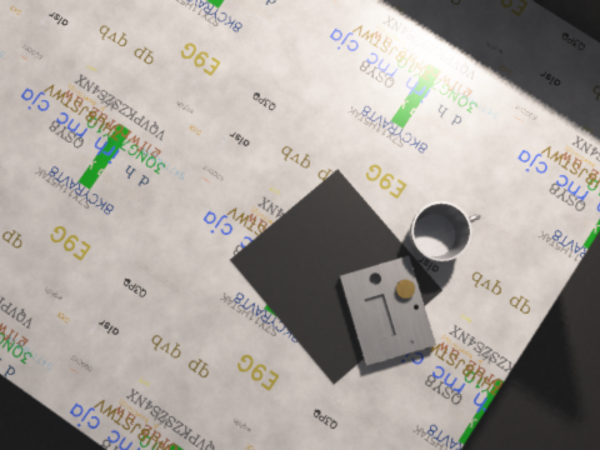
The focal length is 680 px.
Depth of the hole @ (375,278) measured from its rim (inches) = 1
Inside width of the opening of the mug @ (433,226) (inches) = 3
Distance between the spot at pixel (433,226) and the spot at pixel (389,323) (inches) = 7
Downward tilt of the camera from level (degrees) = 84
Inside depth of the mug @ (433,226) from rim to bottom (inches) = 3
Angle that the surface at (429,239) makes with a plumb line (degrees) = 90
